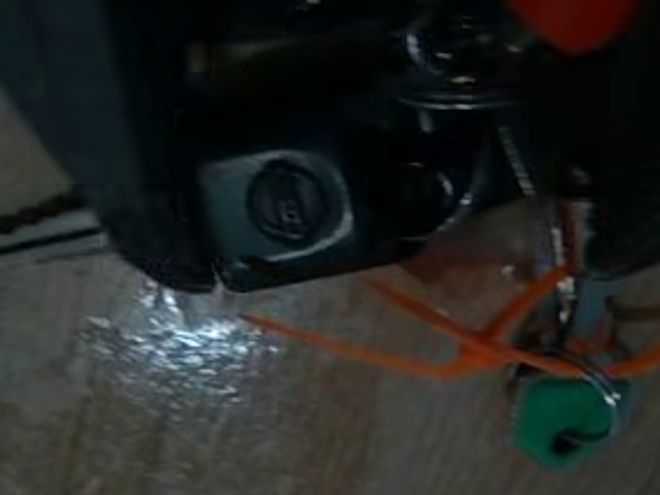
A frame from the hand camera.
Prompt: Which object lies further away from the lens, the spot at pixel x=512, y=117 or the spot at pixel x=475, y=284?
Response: The spot at pixel x=475, y=284.

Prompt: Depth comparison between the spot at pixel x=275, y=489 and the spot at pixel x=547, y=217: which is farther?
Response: The spot at pixel x=275, y=489.

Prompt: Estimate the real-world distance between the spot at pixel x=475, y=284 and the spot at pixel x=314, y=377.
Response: About 1.3 inches.

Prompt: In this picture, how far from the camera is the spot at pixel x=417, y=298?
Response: About 6.0 inches.

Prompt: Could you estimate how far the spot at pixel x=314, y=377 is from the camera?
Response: About 6.3 inches.

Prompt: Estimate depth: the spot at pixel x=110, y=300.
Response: About 5.9 inches.

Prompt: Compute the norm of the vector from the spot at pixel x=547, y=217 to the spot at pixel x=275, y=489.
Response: About 2.9 inches.

